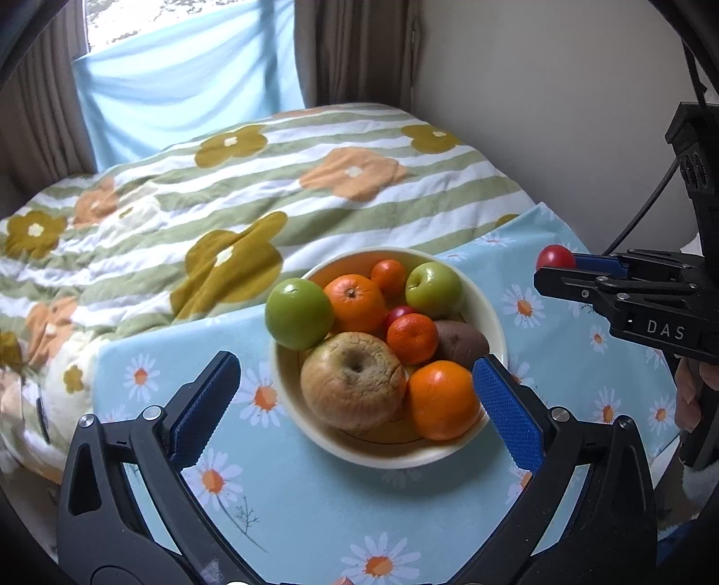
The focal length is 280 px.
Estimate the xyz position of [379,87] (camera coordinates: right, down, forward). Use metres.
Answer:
(0.110, -0.948, 1.165)

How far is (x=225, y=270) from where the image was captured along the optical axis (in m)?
0.49

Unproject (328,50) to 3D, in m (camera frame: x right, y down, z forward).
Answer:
(-0.134, -1.028, 0.958)

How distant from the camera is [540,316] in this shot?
0.890 feet

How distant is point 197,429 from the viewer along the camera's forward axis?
0.229 feet

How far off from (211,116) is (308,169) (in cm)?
80.3

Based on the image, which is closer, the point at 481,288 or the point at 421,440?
the point at 421,440

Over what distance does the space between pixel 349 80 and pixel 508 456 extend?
1.46 m

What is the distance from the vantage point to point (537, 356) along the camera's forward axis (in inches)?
9.52

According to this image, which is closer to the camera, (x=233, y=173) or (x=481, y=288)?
(x=481, y=288)

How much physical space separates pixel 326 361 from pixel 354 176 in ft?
2.06

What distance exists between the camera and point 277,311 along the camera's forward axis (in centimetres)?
18.4

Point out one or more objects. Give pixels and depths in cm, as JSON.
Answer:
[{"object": "light blue daisy-print cloth", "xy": [315, 508], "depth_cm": 15.8}, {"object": "cream bowl", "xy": [491, 311], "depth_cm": 23.5}]

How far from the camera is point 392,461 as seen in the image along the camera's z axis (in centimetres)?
15.8

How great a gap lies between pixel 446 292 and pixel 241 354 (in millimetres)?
195

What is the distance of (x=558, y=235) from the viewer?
0.36 m

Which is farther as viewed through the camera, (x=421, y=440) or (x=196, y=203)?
(x=196, y=203)

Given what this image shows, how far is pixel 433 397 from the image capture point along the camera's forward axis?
0.546ft
